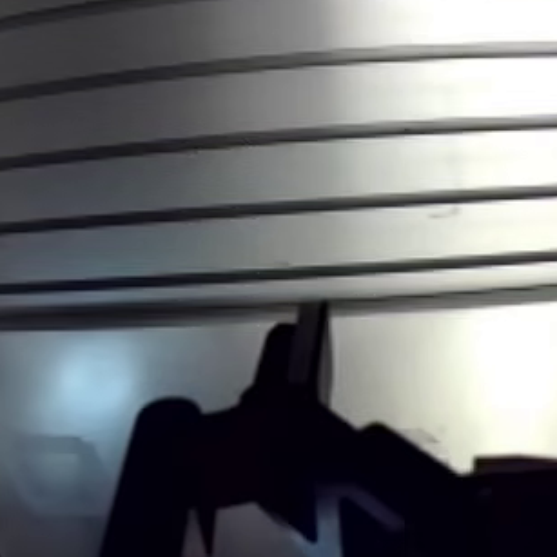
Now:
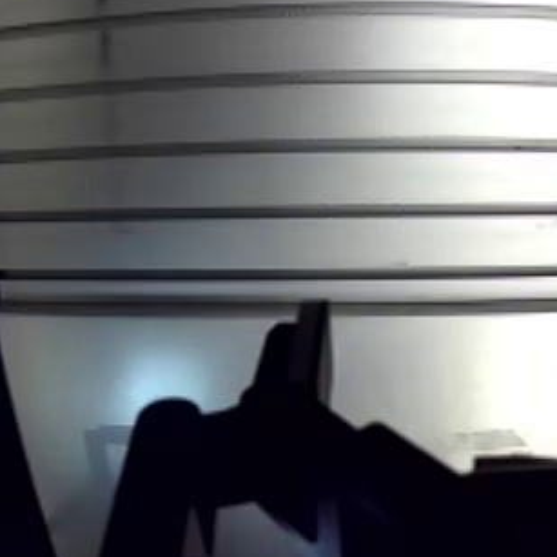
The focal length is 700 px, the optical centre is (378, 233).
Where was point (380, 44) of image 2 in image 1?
[243, 29]
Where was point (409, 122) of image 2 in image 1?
[283, 112]
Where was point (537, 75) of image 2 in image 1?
[426, 47]
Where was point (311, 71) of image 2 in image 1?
[171, 66]
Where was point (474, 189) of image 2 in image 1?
[360, 180]
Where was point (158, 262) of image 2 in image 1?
[42, 274]
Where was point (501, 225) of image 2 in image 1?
[395, 217]
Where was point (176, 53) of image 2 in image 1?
[30, 59]
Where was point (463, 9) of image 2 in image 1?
out of view
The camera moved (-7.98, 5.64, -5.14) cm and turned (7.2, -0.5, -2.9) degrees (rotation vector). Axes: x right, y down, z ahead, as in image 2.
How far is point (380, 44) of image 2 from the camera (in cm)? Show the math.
Same point in image 1: (243, 29)
Lens distortion: too large to triangulate
Depth ≈ 49.0 cm
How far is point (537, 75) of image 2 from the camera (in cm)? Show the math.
Same point in image 1: (426, 47)
Lens distortion: too large to triangulate
Depth ≈ 50.4 cm
